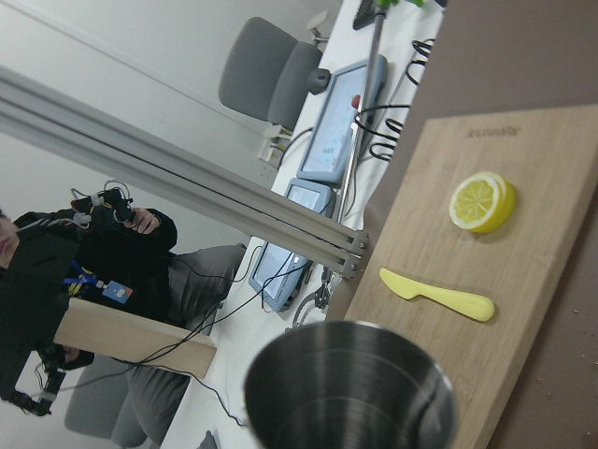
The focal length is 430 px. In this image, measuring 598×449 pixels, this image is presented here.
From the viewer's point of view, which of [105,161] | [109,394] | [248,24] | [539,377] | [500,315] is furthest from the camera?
[109,394]

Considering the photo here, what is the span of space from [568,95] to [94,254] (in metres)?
1.427

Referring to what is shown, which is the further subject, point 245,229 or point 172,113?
point 172,113

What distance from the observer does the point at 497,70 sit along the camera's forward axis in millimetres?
532

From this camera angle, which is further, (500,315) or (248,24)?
(248,24)

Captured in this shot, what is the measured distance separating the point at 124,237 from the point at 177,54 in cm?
127.5

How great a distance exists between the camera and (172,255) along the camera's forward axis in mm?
1593

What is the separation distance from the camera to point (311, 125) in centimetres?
123.1

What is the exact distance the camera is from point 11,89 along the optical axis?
432 millimetres

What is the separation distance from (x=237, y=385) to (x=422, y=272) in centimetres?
68.1

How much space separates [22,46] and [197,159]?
207.4cm

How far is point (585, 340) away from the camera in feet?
1.121

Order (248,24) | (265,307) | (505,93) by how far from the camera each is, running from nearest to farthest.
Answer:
1. (505,93)
2. (265,307)
3. (248,24)

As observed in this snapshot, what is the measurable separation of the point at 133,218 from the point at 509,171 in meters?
1.093

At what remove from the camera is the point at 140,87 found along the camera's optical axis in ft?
7.448

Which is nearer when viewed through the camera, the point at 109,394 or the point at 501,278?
the point at 501,278

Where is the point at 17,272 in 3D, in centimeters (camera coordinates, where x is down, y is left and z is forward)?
(10.6, 64.7, 99.2)

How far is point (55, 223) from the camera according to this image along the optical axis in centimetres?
104.8

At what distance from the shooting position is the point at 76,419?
84.11 inches

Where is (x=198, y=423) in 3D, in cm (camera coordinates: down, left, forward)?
(50.6, 25.8, 111.4)

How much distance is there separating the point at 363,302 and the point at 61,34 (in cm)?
221.5

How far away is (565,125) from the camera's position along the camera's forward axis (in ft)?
1.357

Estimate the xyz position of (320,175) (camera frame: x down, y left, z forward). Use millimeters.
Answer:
(-117, -50, 1000)
